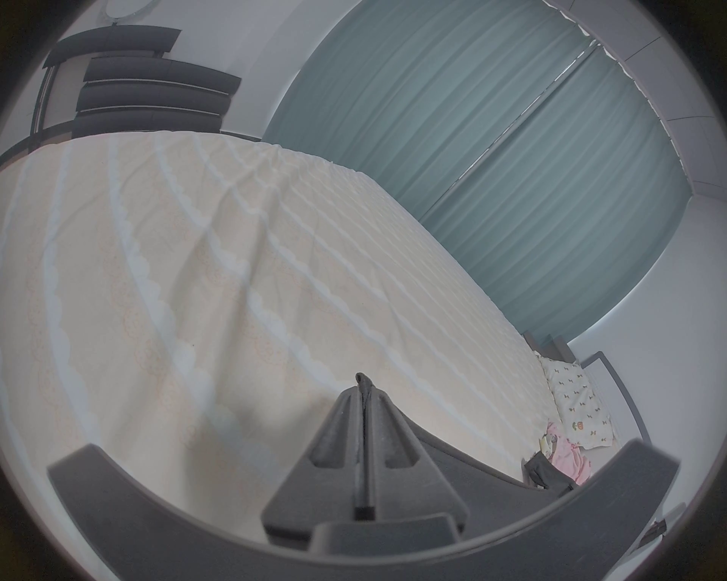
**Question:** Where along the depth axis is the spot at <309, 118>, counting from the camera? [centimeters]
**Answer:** about 134.0 centimeters

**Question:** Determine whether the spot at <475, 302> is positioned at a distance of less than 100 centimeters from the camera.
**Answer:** yes

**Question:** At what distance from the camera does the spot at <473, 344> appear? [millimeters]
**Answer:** about 411 millimeters

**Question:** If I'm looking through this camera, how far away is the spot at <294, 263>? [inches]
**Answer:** about 8.7 inches

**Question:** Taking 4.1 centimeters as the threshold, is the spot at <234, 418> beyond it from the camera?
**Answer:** yes

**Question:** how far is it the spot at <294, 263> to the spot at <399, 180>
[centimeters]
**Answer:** about 139.0 centimeters

